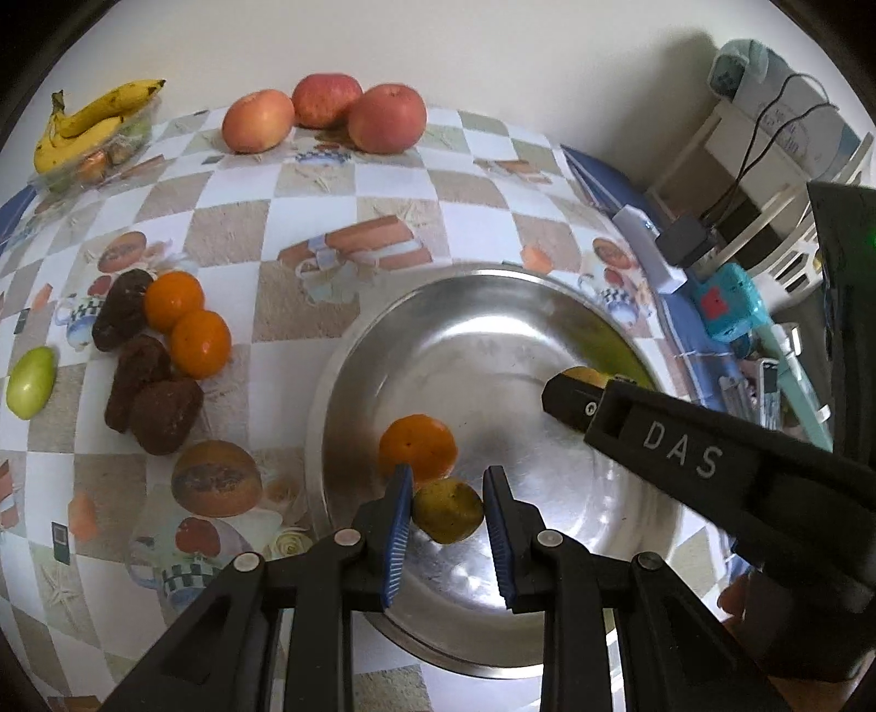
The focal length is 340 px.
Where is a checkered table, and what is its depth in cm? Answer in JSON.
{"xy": [384, 187], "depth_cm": 23.6}
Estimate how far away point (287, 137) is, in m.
0.251
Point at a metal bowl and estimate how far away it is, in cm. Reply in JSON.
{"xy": [351, 356], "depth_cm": 15.0}
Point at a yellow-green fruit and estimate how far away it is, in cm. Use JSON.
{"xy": [448, 511], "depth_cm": 10.9}
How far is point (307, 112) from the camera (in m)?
0.237
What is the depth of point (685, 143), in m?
0.381
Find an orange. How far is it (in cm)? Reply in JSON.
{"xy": [418, 448], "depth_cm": 14.6}
